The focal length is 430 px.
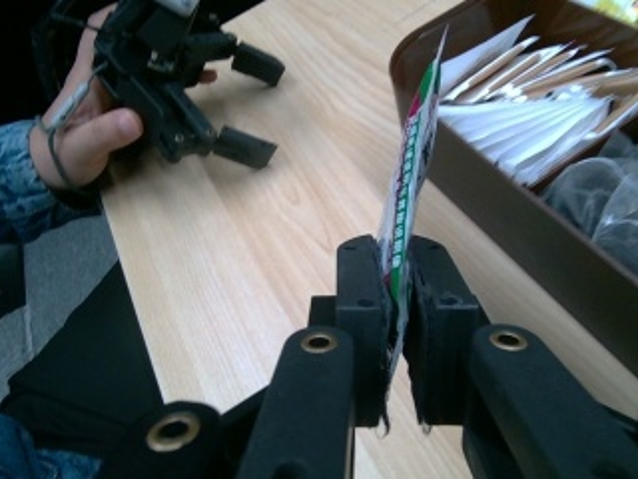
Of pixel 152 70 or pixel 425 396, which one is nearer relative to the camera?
pixel 425 396

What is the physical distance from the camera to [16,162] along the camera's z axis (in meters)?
0.321

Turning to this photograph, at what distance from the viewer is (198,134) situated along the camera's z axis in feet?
0.940

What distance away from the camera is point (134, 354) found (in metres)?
0.361

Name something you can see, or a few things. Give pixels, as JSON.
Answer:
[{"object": "flat packet", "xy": [411, 188]}]

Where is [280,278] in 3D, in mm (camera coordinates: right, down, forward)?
(-23, 24, 269)

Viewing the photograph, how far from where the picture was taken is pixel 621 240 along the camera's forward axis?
0.538ft

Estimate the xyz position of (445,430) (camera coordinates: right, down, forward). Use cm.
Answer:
(5.9, 8.8, 19.5)

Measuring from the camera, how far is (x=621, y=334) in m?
0.172

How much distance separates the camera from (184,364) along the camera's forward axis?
0.841 ft

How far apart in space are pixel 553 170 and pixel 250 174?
20.9cm

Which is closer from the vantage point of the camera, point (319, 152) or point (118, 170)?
point (319, 152)

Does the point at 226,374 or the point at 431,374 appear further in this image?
the point at 226,374

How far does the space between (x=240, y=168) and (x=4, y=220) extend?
0.599 ft

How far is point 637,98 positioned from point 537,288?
4.10 inches

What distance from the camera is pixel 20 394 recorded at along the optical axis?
0.377 meters

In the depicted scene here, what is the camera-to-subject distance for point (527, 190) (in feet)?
0.585

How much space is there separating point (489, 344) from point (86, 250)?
55.98 inches
